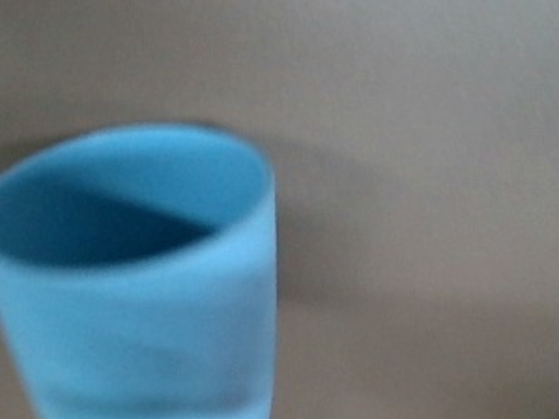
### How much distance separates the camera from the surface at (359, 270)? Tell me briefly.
Roughly 22.6 cm.

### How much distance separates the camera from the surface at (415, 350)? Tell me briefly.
Roughly 24.0 cm.

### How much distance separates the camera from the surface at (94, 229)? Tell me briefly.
Roughly 20.4 cm.

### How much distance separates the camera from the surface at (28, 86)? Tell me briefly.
Roughly 19.1 cm.

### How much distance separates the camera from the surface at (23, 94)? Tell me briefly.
Roughly 19.2 cm.

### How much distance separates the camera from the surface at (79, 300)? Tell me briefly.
Roughly 16.7 cm.

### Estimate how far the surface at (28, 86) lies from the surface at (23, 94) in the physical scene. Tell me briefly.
That's roughly 0.3 cm.

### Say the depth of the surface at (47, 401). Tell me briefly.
Roughly 18.7 cm from the viewpoint.

